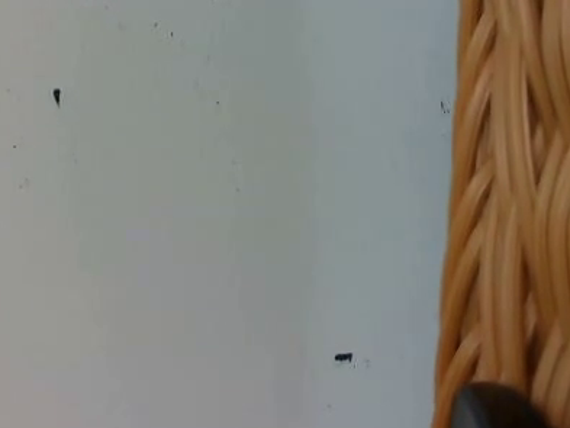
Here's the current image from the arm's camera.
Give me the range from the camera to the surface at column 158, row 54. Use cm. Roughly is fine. 31 centimeters.
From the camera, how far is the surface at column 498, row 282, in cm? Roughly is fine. 13 centimeters.
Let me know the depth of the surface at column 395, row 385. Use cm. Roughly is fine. 36 centimeters.
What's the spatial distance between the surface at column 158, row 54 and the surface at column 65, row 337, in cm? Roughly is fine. 10 centimeters.
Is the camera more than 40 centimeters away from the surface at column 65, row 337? No.
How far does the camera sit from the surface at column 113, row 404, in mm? 291 millimeters.
